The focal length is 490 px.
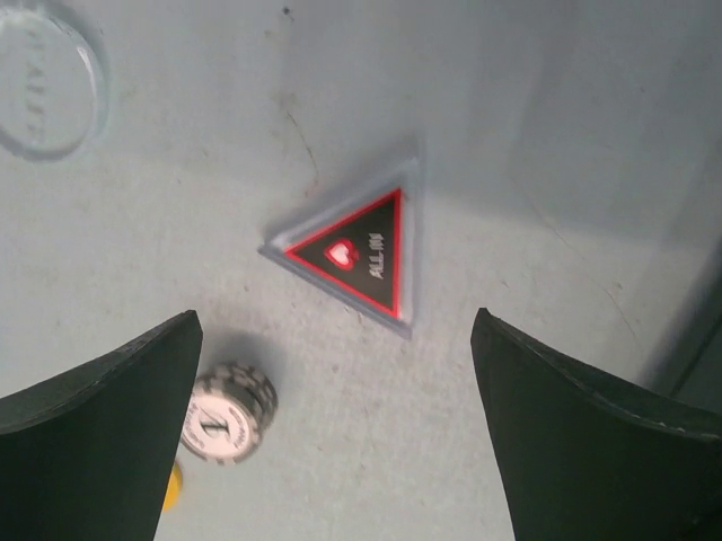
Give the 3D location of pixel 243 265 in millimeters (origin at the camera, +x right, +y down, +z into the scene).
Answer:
(-51, -2, 207)

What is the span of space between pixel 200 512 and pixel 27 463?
8.98 inches

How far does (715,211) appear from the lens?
17.6 centimetres

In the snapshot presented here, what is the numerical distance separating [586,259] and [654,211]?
0.092 ft

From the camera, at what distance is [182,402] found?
13.2cm

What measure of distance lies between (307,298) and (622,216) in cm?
12.5

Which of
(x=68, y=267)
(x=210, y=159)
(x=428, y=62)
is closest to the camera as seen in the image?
(x=428, y=62)

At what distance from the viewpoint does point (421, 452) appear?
0.749ft

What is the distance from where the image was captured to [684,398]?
0.571 feet

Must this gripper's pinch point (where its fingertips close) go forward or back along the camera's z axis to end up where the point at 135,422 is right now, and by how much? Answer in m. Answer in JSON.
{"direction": "back", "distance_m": 0.048}

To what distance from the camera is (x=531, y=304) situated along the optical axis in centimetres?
19.6

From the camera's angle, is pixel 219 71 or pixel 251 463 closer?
pixel 219 71

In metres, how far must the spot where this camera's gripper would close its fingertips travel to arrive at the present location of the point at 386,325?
0.06

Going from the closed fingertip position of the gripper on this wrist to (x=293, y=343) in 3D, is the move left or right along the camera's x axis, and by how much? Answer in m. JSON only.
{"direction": "left", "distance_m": 0.022}

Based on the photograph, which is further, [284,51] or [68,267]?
[68,267]

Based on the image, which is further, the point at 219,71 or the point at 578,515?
the point at 219,71

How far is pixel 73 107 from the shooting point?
19.1cm

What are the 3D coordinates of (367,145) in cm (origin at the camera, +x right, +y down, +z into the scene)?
(0.2, -4.7, 18.3)

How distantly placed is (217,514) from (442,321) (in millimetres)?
169

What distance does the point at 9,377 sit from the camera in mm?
247

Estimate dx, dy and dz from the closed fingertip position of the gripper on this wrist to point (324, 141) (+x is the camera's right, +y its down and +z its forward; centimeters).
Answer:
(-0.6, -6.6, 3.5)

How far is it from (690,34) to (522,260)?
0.09 metres

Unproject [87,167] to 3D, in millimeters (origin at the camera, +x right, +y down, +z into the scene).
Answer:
(-117, -44, 201)

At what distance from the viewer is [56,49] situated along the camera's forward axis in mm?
184

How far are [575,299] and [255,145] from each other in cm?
13.9

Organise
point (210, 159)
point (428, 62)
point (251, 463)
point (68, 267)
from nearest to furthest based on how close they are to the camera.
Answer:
1. point (428, 62)
2. point (210, 159)
3. point (68, 267)
4. point (251, 463)

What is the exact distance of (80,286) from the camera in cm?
22.2
